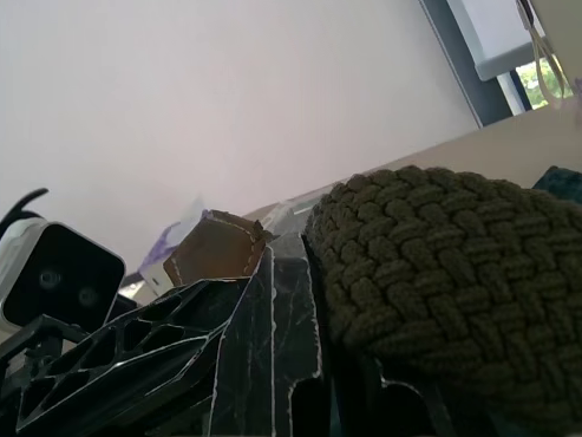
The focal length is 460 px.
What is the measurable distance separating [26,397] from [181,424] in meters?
0.04

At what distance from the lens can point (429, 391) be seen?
0.207 feet

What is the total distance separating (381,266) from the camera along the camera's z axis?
7.0cm

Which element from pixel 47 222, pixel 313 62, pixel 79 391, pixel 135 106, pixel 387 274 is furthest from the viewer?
pixel 135 106

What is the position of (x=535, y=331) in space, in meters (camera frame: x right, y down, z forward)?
(0.033, 0.015, 0.063)

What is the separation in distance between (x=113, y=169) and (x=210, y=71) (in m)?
0.41

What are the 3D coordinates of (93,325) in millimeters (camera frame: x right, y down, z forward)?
(-78, 42, 185)

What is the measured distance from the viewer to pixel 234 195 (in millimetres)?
977

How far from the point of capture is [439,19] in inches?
25.11

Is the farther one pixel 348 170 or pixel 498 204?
pixel 348 170

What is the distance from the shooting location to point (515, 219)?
2.75 inches

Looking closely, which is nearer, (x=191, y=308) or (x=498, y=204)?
(x=498, y=204)

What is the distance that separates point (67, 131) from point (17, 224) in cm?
103.6

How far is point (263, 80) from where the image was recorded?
2.667 ft

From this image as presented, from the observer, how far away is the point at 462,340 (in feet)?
0.21

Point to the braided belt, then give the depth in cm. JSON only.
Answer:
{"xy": [473, 282], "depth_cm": 6.5}

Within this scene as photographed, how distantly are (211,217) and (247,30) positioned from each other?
0.72 m

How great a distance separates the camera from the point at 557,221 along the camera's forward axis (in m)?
0.07
